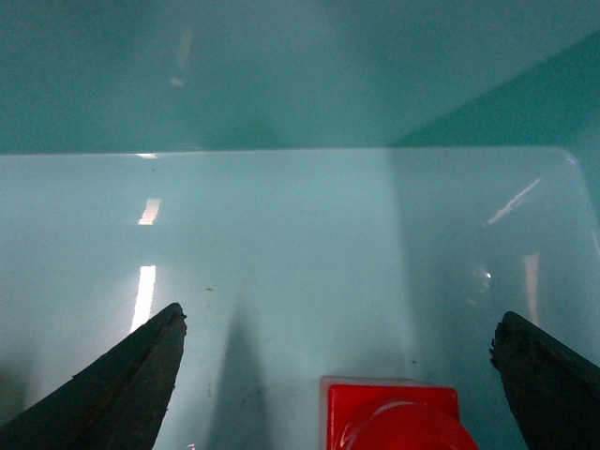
Which way should I jog the tool to line it up with the blue box at pixel (282, 235), left or right? Left
Is the red block at pixel (394, 418) inside 3 inches of the manipulator's finger tips? Answer yes or no. Yes
